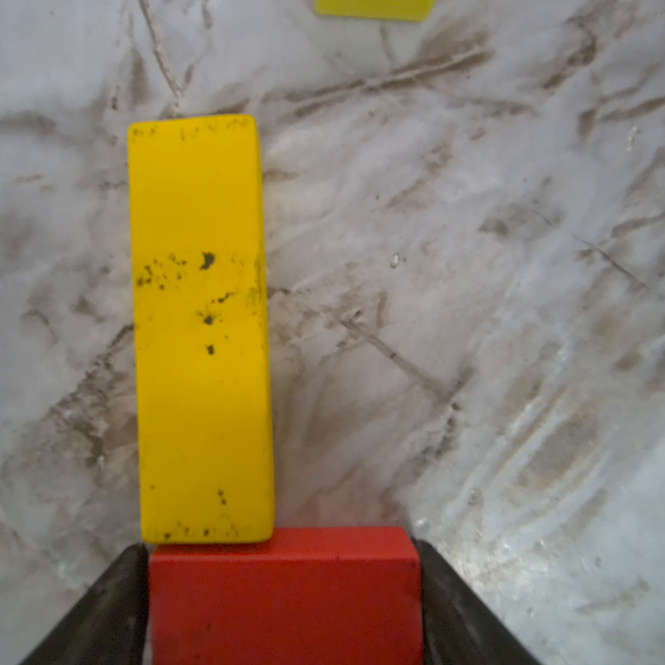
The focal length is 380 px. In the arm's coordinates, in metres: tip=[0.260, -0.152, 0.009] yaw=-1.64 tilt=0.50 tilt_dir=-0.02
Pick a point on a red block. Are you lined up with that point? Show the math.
Red block: at (286, 599)
Spot straight below the gripper: (278, 562)
Offset right in the image ≈ 0.002 m
Offset up in the image ≈ 0.001 m
Image right, in the arm's axes = (cos(yaw), sin(yaw)) = (cos(-1.64), sin(-1.64)) = (-0.069, -0.998)
Image up, in the arm's axes = (-sin(yaw), cos(yaw)) = (0.998, -0.069)
Move = offset right × image right + offset up × image up = 0.002 × (-0.069, -0.998) + 0.001 × (0.998, -0.069) = (0.001, -0.002) m
Target = tip + move = (0.260, -0.152) + (0.001, -0.002) = (0.261, -0.154) m
Distance to move = √(0.001² + (-0.002)²) = 0.002 m
Lined up (within 0.02 m)? 0.002 < 0.02, so yes
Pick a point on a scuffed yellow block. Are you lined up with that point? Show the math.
Scuffed yellow block: at (202, 325)
Spot straight below the gripper: (278, 562)
Offset right in the image ≈ -0.016 m
Offset up in the image ≈ 0.055 m
Image right, in the arm's axes = (cos(yaw), sin(yaw)) = (cos(-1.64), sin(-1.64)) = (-0.069, -0.998)
Image up, in the arm's axes = (-sin(yaw), cos(yaw)) = (0.998, -0.069)
Move = offset right × image right + offset up × image up = -0.016 × (-0.069, -0.998) + 0.055 × (0.998, -0.069) = (0.056, 0.012) m
Target = tip + move = (0.260, -0.152) + (0.056, 0.012) = (0.316, -0.140) m
Distance to move = √(0.056² + 0.012²) = 0.057 m
Lined up (within 0.02 m)? 0.057 ≥ 0.02, so no
